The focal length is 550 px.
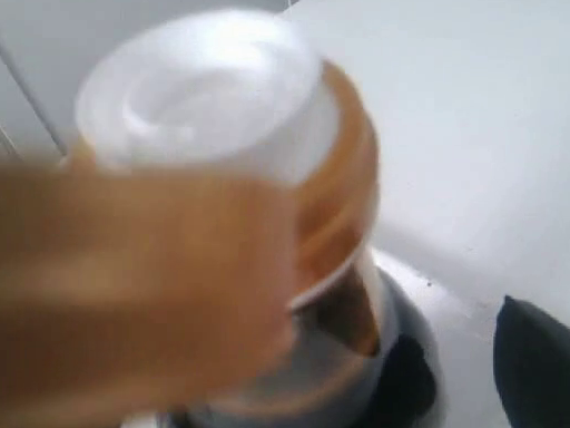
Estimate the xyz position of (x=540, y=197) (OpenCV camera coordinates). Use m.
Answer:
(0.164, -0.010, 0.348)

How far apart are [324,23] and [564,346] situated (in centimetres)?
49.1

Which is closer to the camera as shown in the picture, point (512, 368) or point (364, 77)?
point (512, 368)

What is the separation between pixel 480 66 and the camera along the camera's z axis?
17.62 inches

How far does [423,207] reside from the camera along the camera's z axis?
359 millimetres

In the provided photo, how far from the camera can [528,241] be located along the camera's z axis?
328 millimetres

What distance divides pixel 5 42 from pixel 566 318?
76.3 centimetres

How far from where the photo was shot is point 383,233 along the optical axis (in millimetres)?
352

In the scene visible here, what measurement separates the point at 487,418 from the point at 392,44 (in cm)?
33.8

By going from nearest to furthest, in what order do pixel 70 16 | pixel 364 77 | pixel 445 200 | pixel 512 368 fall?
pixel 512 368 < pixel 445 200 < pixel 364 77 < pixel 70 16

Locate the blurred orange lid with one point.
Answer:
[121,295]

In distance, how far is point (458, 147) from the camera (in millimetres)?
390

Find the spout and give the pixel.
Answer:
[204,95]

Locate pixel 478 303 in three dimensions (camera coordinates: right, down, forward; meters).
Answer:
(0.109, 0.050, 0.308)

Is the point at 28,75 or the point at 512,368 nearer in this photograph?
the point at 512,368

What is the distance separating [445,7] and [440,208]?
0.262 m

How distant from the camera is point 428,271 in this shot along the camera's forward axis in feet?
1.073

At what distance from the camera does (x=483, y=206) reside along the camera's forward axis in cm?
35.1

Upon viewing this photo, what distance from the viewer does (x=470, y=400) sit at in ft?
0.911
